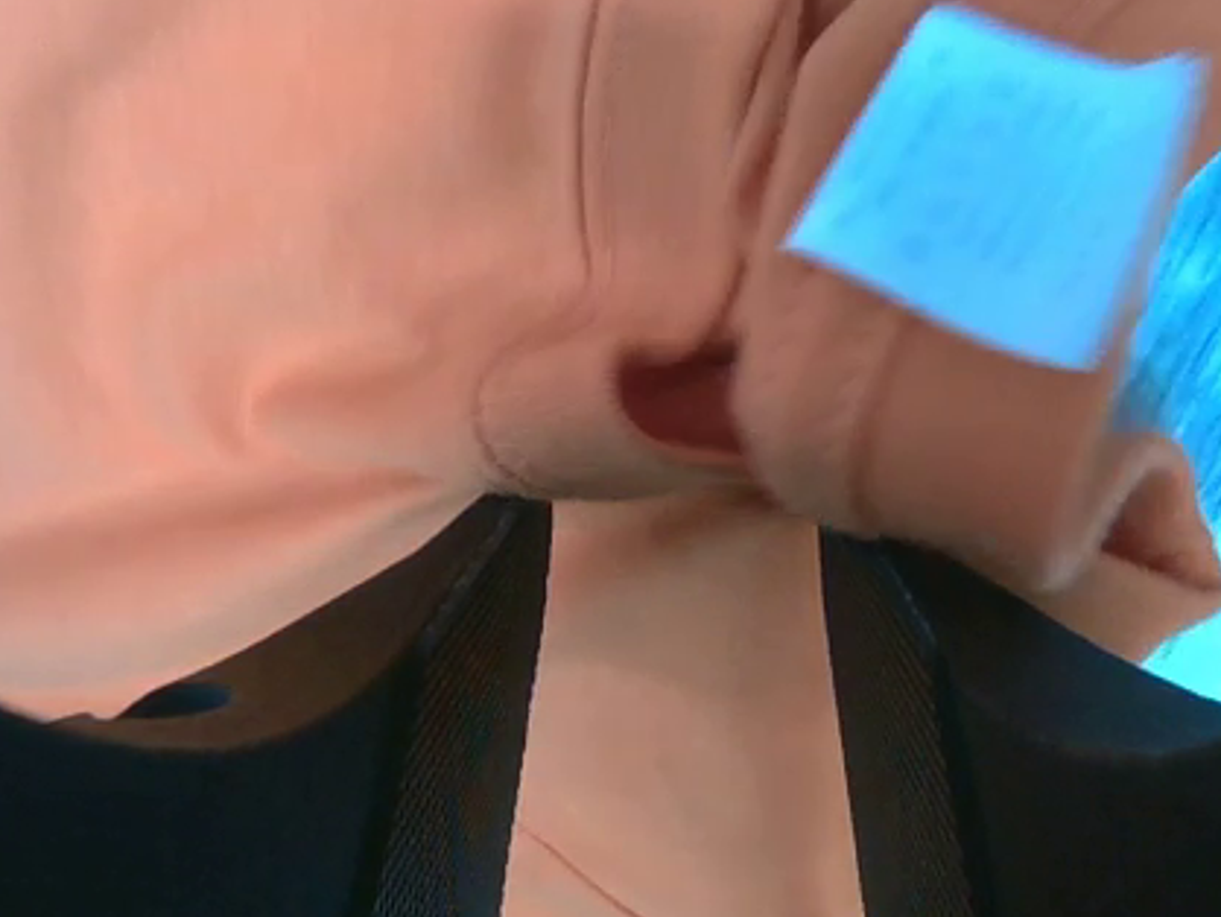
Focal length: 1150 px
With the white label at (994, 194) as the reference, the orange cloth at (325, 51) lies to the left in the picture.
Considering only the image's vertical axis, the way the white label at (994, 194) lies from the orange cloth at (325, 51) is down.
